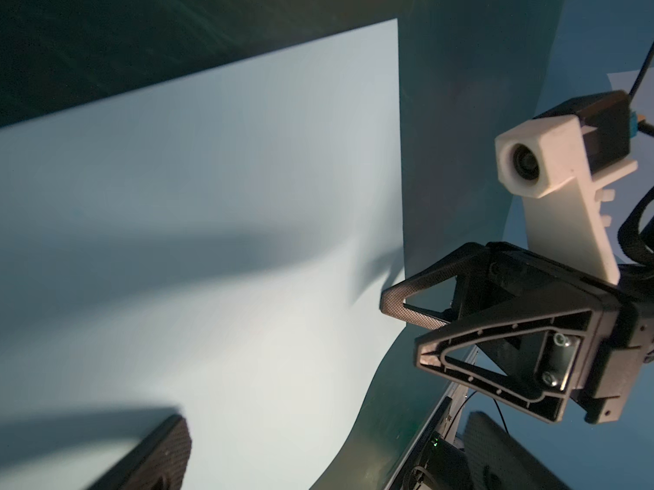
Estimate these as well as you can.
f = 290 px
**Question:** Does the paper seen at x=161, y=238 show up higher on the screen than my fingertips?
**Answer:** Yes

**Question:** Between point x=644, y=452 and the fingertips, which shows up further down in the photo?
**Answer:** Point x=644, y=452

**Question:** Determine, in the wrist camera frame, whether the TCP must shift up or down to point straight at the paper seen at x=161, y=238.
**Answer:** Up

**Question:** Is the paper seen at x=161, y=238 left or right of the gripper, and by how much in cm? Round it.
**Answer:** 4 cm left

